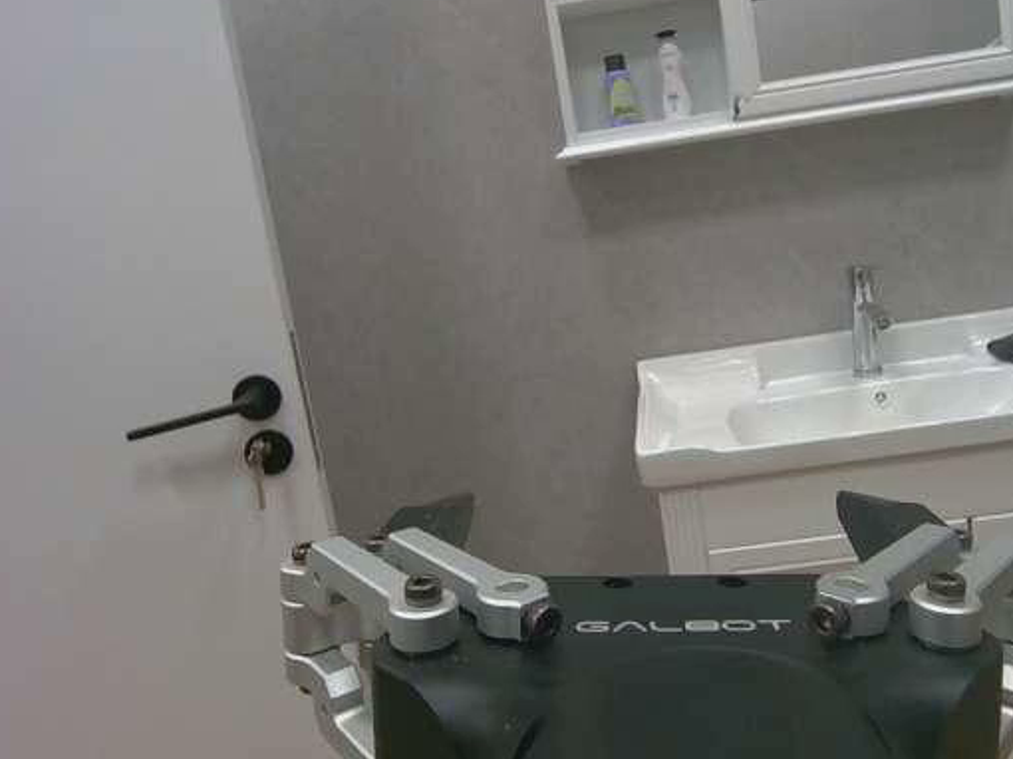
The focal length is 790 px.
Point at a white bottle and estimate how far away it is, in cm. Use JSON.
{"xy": [678, 104], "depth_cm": 94.3}
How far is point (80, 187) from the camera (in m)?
0.618
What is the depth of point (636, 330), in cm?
103.2
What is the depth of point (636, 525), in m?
0.846
